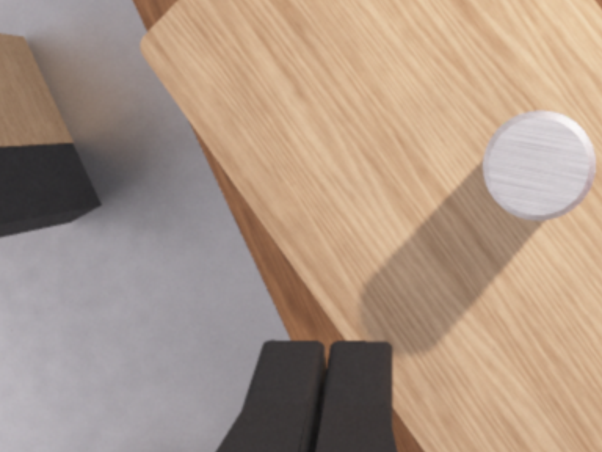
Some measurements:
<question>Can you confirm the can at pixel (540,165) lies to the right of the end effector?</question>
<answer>Yes.</answer>
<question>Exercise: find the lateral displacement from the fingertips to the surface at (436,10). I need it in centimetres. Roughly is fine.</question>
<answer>Right: 4 centimetres.</answer>
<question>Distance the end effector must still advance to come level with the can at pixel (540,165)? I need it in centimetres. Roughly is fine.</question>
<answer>27 centimetres.</answer>
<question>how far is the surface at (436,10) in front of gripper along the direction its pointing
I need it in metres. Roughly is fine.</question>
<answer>0.43 metres.</answer>
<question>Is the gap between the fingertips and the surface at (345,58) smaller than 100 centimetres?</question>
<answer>Yes.</answer>
